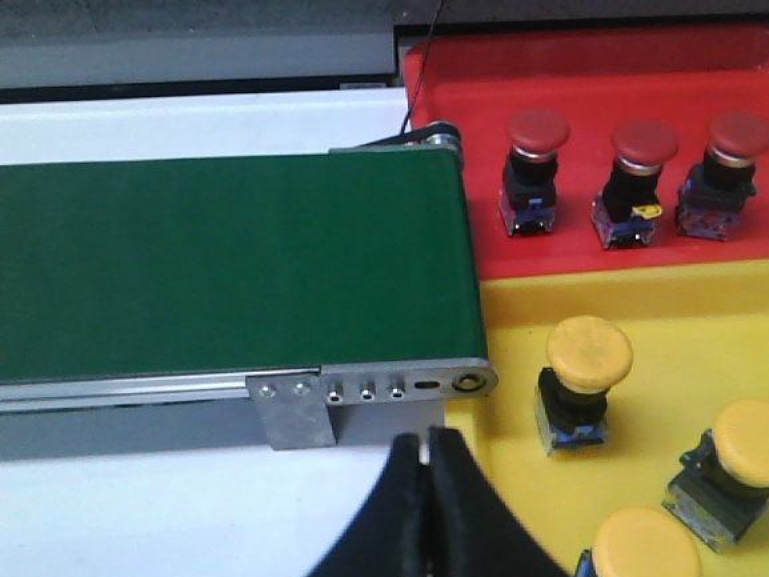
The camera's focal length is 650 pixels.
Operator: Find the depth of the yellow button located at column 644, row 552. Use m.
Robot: 0.236m
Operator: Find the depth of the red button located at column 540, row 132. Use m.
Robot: 0.388m
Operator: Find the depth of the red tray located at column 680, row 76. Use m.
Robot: 0.555m
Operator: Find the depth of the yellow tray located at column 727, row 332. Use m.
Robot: 0.390m
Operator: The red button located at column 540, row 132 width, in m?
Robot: 0.036m
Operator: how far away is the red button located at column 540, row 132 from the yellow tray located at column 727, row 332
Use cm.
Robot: 16.1cm
